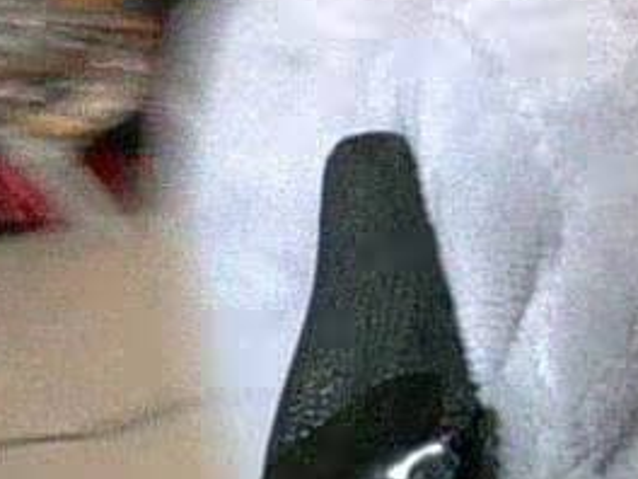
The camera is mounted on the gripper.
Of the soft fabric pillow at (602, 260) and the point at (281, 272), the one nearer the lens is the soft fabric pillow at (602, 260).
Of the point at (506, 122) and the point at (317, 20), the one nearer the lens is the point at (506, 122).
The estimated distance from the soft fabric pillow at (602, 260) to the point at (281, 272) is 51 mm.
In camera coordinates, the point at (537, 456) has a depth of 58 mm.
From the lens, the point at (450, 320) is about 62 mm away.
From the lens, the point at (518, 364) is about 59 mm away.
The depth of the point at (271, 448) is 67 mm.
